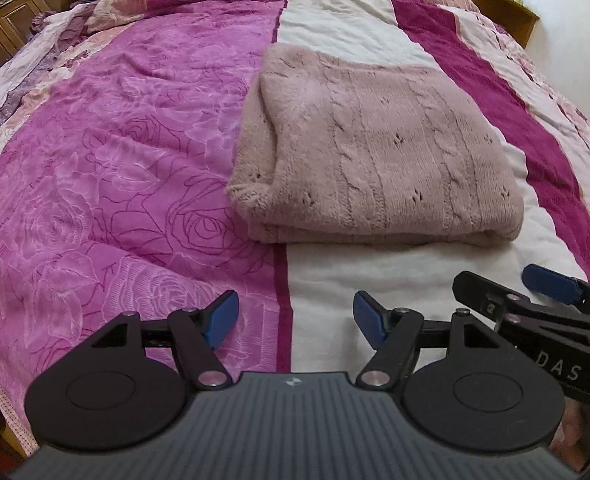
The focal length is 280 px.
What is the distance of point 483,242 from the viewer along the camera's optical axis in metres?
0.177

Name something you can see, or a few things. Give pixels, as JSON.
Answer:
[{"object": "pink rose-print band", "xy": [129, 165]}, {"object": "dusty-pink cable-knit sweater", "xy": [372, 147]}]

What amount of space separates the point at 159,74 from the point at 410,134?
332 millimetres

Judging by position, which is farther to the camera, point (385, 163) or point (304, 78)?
point (304, 78)

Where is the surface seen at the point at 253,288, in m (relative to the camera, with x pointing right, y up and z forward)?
(-0.026, -0.036, 0.172)

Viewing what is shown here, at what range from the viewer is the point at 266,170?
0.165m

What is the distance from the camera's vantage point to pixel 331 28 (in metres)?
0.397

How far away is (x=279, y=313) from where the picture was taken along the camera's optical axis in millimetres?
162

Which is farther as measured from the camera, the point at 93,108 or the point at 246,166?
the point at 93,108

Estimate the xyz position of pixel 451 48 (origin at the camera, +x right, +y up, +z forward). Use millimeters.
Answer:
(333, 388, 418)

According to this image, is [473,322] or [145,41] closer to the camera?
[473,322]

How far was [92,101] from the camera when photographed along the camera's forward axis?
267mm

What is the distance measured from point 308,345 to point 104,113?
1.074 ft

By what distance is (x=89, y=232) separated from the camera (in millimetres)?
171

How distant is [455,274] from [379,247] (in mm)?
58

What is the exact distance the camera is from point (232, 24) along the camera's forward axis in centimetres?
42.0

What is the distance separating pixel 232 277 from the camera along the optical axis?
0.174 m

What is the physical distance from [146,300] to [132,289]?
12 millimetres
